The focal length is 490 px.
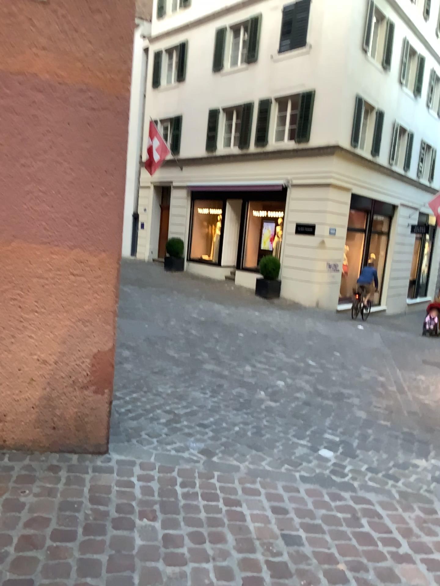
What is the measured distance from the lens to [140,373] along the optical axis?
432 centimetres

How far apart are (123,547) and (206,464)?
78 centimetres

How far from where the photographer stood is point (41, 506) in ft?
6.62

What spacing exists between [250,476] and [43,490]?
1007mm

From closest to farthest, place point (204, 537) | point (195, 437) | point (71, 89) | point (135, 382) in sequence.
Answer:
point (204, 537) → point (71, 89) → point (195, 437) → point (135, 382)

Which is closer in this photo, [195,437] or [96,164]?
[96,164]

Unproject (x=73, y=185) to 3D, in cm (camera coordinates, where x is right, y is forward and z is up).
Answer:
(-71, 237, 49)

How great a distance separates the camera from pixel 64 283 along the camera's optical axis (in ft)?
7.92

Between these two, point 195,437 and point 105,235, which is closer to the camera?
point 105,235

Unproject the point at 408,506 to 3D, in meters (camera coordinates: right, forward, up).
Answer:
(0.94, 2.43, -1.09)

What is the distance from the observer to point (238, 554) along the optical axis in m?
1.92

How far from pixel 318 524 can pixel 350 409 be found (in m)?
1.92

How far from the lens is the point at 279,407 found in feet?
12.4

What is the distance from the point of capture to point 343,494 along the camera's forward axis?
8.07ft

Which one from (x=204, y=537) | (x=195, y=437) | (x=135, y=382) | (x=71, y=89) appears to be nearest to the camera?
(x=204, y=537)

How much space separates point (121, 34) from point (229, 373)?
10.6ft

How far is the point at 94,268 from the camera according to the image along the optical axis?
8.00 ft

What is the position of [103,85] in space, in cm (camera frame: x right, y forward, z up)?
(-55, 234, 97)

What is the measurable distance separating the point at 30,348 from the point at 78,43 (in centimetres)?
148

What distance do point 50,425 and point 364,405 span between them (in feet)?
8.98

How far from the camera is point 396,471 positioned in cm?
281

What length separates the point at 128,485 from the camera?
2268 mm
